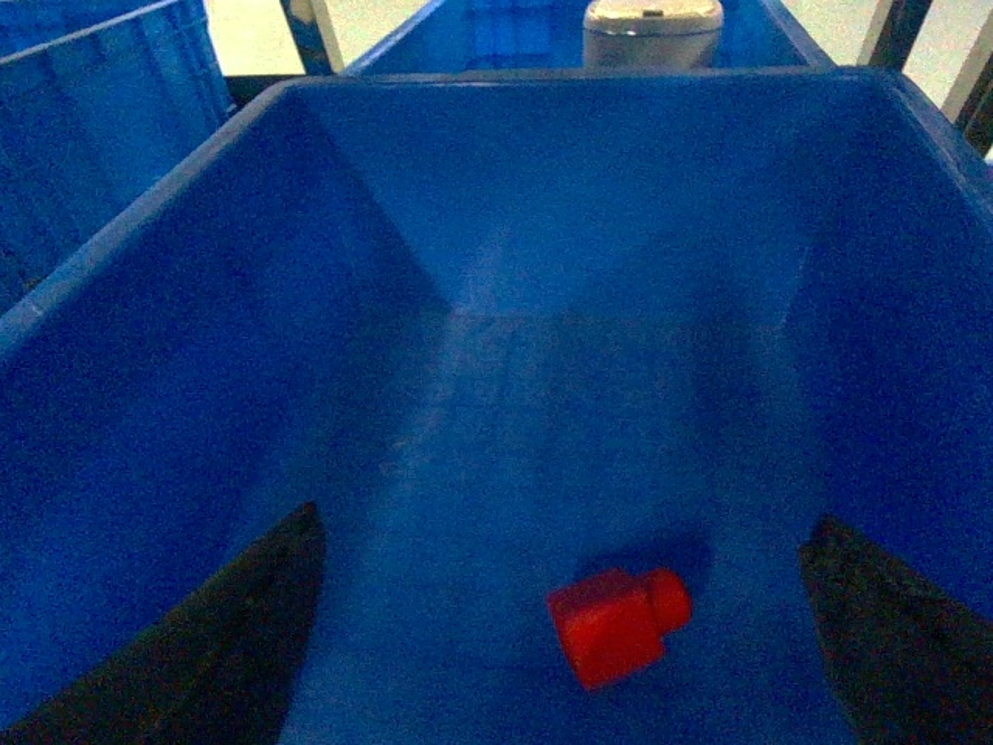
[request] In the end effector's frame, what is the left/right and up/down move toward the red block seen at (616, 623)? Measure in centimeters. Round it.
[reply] 4 centimeters right, 14 centimeters down
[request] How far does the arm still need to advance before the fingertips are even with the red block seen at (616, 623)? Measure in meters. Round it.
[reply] 0.10 meters
